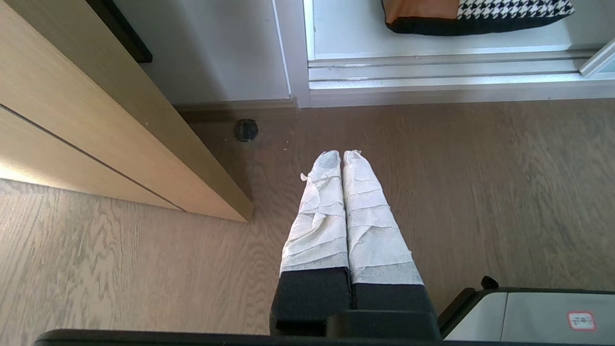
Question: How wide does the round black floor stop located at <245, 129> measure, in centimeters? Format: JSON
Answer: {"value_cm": 6.4}

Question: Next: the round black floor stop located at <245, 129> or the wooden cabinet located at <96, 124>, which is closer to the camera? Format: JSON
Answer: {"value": "wooden cabinet"}

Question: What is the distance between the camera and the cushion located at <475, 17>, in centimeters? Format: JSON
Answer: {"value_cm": 72.8}

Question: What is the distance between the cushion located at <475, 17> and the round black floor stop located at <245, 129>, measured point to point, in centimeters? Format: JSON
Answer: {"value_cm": 61.7}

